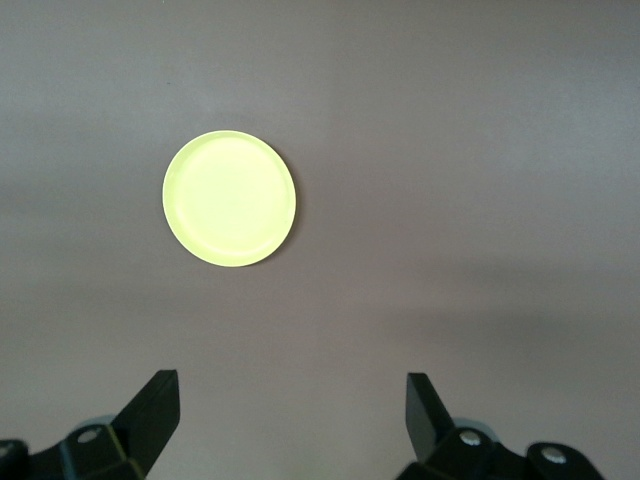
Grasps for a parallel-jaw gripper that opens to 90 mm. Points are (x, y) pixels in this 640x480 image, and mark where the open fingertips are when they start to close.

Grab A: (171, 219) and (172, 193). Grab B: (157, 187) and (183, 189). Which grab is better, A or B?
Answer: B

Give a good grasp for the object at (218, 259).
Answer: [[241, 248], [246, 271]]

